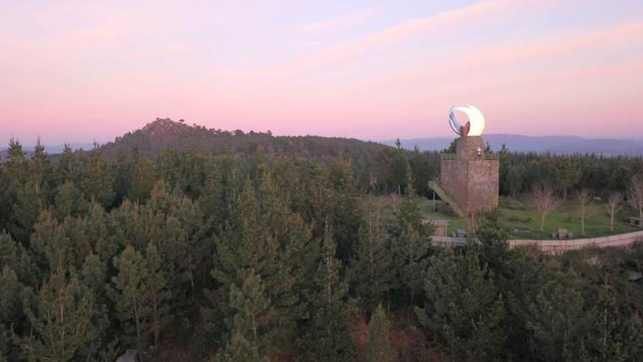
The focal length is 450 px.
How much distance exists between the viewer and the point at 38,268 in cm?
1644

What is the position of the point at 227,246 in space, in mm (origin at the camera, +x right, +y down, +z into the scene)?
(-3225, 2244, 15393)

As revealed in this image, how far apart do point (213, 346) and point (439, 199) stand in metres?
23.7

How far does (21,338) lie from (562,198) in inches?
1399

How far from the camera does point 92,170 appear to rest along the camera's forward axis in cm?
2652

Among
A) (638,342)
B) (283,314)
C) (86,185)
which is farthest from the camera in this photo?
(86,185)

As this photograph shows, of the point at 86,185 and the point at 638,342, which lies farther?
the point at 86,185

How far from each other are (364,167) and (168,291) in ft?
112

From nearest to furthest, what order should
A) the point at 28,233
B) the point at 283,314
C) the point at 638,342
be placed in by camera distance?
the point at 638,342, the point at 283,314, the point at 28,233

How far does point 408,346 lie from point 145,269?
10407 millimetres

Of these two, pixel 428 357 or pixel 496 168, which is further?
pixel 496 168

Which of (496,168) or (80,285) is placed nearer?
(80,285)

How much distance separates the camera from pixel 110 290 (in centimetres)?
1547

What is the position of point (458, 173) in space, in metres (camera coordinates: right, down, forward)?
(8.93, -0.47, 29.40)

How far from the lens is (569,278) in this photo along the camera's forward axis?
1643cm

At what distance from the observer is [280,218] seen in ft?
57.6

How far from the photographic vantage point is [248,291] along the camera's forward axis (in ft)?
45.3

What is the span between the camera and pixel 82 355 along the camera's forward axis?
13.7 meters

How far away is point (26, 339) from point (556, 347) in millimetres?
15418

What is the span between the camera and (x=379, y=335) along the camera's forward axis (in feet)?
44.3

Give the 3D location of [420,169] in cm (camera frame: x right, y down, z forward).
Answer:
(889, -99, 4059)

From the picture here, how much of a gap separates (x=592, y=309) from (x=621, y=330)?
1.18 meters

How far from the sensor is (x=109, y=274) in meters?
17.3
